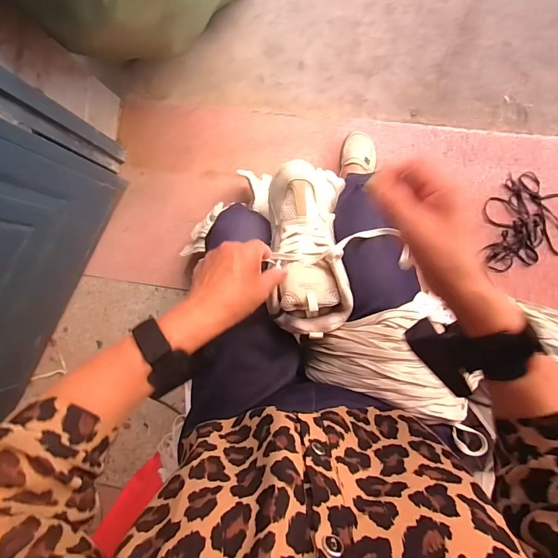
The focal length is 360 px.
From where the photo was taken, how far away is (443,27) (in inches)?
34.73

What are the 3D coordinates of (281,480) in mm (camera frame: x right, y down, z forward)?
(2, 129, 238)

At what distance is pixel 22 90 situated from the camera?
2.112ft

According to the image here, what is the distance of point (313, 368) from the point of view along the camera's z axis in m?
0.50

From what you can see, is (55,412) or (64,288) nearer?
(55,412)

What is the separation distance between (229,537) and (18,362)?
0.92 metres

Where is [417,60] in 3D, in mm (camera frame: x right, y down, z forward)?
(362, -568, 906)

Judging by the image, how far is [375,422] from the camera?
0.34m

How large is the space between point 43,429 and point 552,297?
1.02m

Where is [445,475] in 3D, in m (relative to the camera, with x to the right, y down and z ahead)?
(0.123, 0.143, 0.268)

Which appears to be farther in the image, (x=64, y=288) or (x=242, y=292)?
(x=64, y=288)

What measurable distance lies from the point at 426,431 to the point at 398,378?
101 mm

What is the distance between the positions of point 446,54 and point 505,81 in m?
0.17

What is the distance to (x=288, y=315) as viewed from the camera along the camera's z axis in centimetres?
47.1

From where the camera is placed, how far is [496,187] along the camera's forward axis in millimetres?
860

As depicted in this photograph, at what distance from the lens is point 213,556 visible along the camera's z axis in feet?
0.68

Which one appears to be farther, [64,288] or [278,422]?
[64,288]

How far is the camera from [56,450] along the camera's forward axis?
0.856 ft

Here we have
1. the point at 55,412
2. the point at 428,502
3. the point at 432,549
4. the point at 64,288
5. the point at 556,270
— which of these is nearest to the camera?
the point at 432,549

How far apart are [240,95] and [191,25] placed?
193 millimetres

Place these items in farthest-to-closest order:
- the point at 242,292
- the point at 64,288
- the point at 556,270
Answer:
the point at 64,288 > the point at 556,270 > the point at 242,292

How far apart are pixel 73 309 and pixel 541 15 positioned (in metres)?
1.47

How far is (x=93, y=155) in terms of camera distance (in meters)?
0.86
